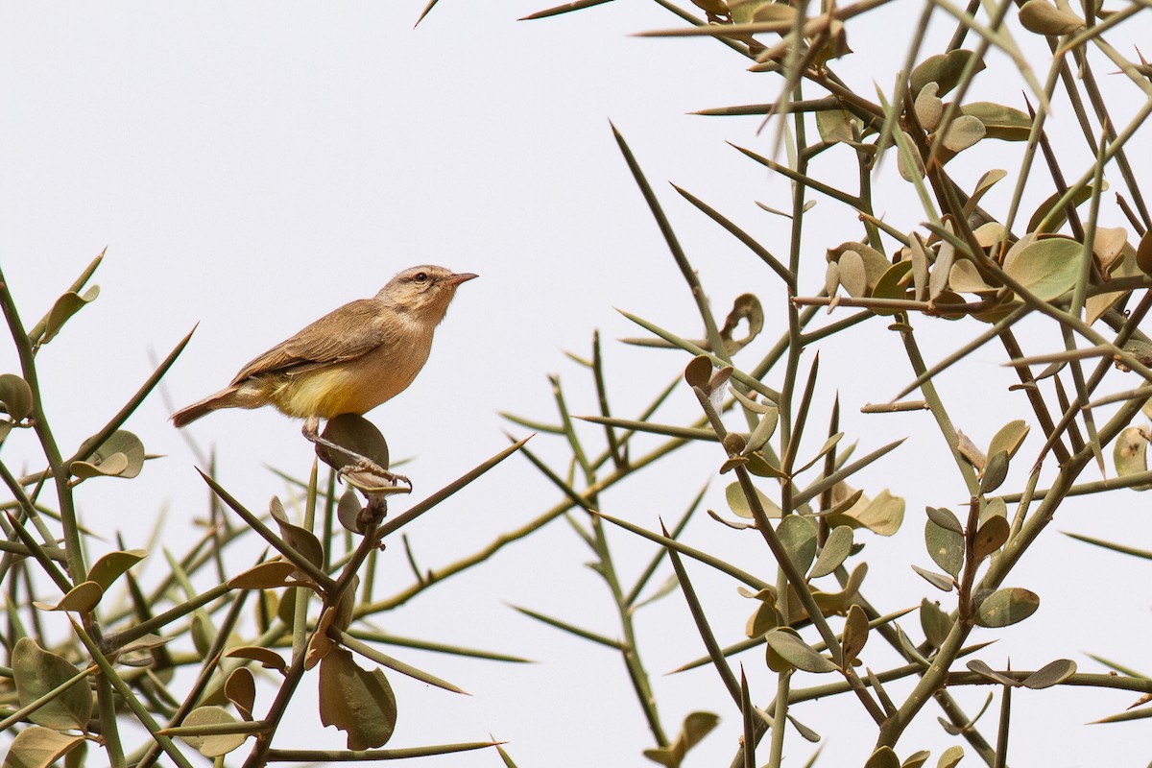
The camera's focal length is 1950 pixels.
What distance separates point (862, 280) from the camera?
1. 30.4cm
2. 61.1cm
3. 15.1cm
1. 30.4cm
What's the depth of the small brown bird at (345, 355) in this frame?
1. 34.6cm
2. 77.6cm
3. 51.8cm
3. 51.8cm
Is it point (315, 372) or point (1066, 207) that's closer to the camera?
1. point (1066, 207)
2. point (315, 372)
1. point (1066, 207)
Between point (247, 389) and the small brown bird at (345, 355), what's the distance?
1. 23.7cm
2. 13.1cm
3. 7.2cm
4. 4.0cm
4. 4.0cm
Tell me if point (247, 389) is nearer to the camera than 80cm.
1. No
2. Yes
2. Yes
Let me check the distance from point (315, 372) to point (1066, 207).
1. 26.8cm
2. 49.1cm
1. 26.8cm
